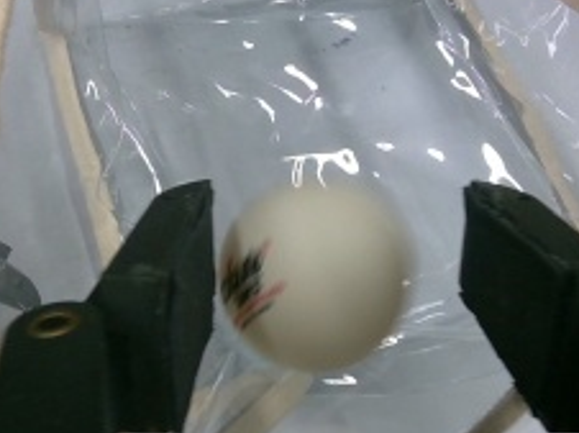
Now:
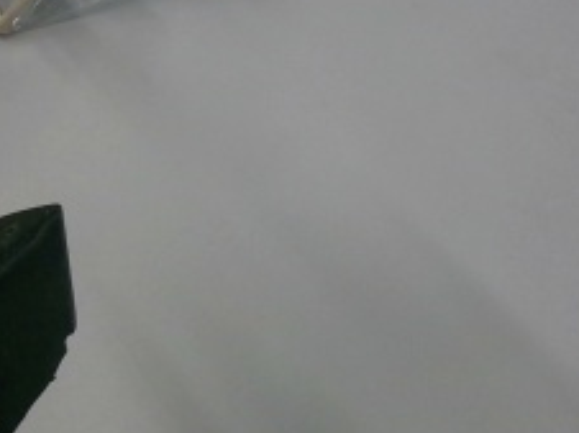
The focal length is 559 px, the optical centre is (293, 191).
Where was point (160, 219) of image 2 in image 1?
out of view
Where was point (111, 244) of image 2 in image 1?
out of view
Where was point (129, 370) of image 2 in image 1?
out of view
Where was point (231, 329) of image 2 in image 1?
out of view
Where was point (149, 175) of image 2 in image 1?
out of view
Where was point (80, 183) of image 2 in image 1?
out of view
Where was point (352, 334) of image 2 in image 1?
out of view
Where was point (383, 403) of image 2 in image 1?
out of view
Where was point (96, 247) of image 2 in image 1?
out of view
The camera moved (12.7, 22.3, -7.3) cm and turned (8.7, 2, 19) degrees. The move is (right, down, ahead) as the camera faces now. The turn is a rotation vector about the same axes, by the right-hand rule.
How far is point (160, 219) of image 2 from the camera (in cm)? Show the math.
In image 1: out of view, so can't triangulate
Estimated depth ≈ 23.3 cm
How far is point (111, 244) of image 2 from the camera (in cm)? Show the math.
In image 1: out of view, so can't triangulate
Estimated depth ≈ 22.6 cm
